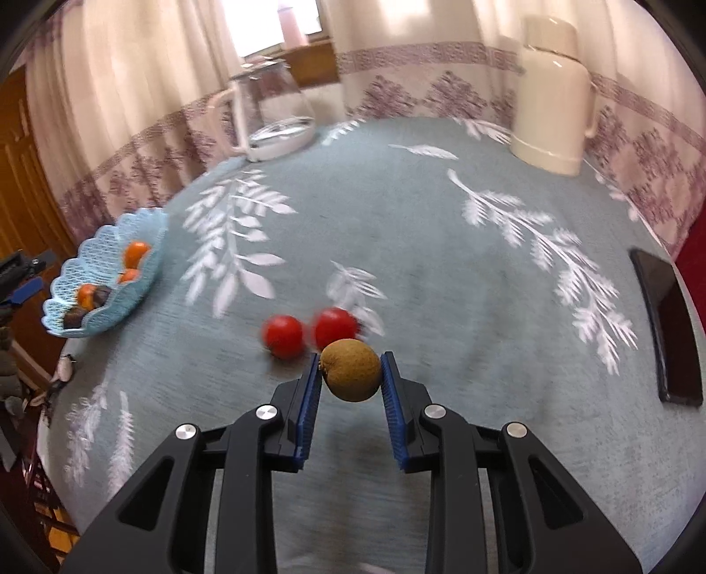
Does the brown-green fruit @ 349,363 measure less than 11 millimetres from side to side?
1) Yes
2) No
Answer: 2)
Pick the farther one: the brown-green fruit @ 349,363 or the cloth @ 452,280.
1) the brown-green fruit
2) the cloth
Answer: 2)
